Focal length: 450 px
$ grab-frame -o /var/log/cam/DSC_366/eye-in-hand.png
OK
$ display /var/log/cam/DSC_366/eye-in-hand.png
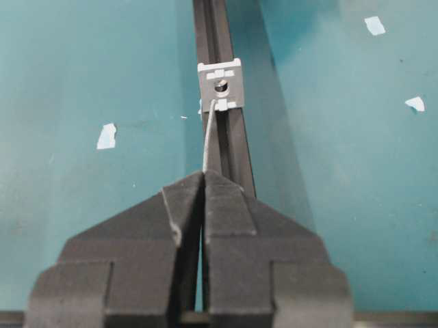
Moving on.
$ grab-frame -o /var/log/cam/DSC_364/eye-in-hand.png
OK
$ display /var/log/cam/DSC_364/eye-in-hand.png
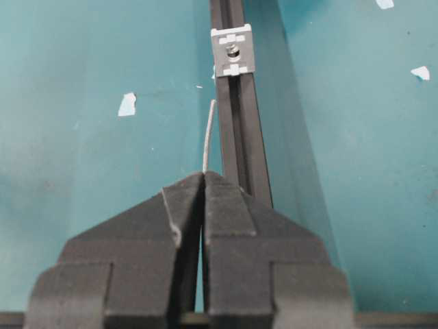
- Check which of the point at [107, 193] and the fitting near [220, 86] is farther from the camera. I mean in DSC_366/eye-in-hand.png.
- The point at [107, 193].
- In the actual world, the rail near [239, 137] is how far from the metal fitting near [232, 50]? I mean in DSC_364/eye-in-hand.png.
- 4.3 cm.
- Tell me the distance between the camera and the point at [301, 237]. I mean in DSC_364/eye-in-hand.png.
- 8.2 cm.
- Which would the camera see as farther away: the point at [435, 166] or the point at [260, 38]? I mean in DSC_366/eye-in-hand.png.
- The point at [260, 38].
